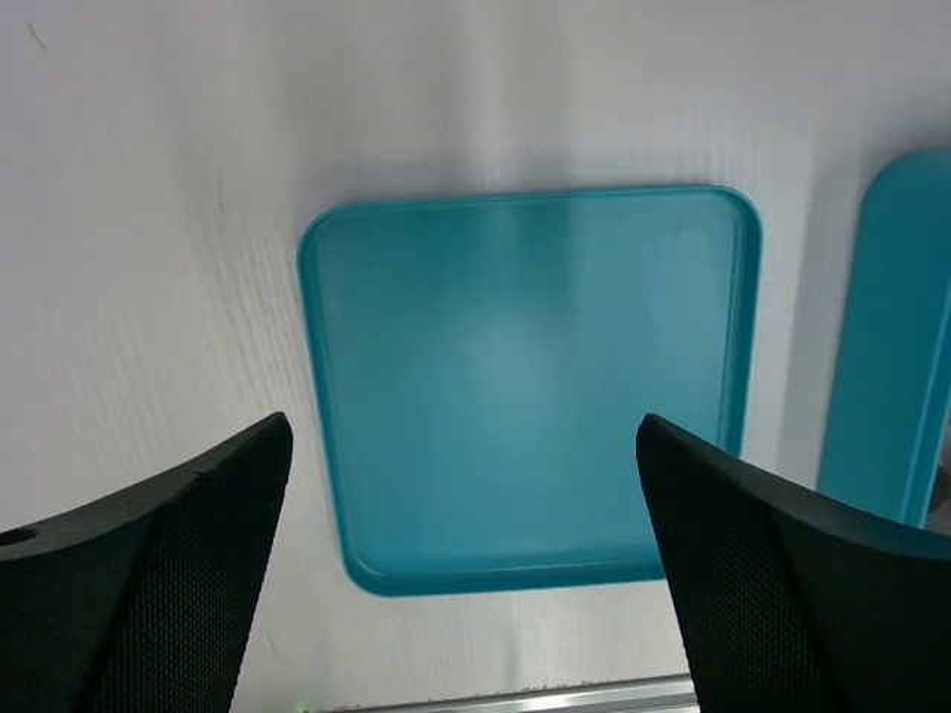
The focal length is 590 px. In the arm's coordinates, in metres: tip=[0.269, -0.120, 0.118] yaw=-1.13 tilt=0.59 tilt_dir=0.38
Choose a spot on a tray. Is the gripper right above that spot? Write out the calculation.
Tray: at (500, 337)
Spot straight below the gripper: (455, 334)
Offset right in the image ≈ 0.018 m
Offset up in the image ≈ -0.001 m
Image right, in the arm's axes = (cos(yaw), sin(yaw)) = (cos(-1.13), sin(-1.13)) = (0.427, -0.904)
Image up, in the arm's axes = (-sin(yaw), cos(yaw)) = (0.904, 0.427)
Move = offset right * image right + offset up * image up = 0.018 * (0.427, -0.904) + (-0.001) * (0.904, 0.427) = (0.007, -0.017) m
New position = tip + move = (0.269, -0.120) + (0.007, -0.017) = (0.276, -0.137) m
Length of the move = sqrt(0.007^2 + (-0.017)^2) = 0.018 m
Lined up (within 0.02 m)? 0.018 < 0.02, so yes
